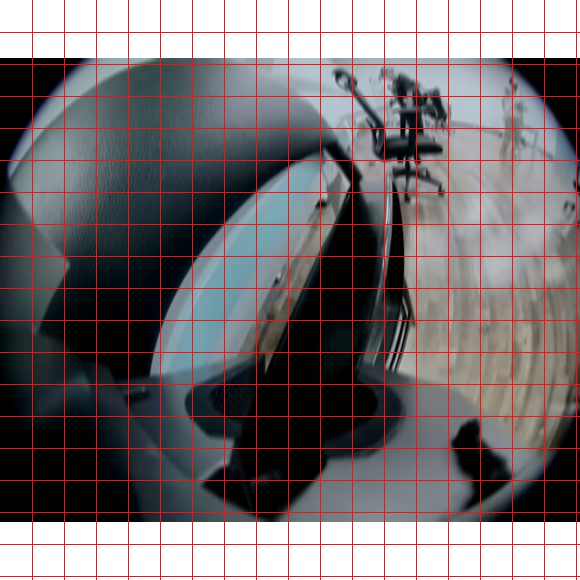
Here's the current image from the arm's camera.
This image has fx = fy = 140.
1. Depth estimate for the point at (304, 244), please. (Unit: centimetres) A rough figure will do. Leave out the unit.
126
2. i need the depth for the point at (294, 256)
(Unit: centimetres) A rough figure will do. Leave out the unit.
126
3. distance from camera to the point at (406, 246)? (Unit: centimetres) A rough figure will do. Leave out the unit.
74
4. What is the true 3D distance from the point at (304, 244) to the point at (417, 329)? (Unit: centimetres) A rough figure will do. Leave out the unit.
109
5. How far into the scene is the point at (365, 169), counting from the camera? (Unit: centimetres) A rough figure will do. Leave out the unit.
131
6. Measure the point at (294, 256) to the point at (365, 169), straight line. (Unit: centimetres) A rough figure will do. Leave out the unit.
156
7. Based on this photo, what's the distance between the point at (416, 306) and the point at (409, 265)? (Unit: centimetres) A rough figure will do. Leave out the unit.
27
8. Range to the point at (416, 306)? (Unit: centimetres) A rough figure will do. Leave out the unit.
58
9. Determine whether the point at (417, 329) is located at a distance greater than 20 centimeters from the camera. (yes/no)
Yes.
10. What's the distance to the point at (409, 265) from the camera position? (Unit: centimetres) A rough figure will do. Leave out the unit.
69
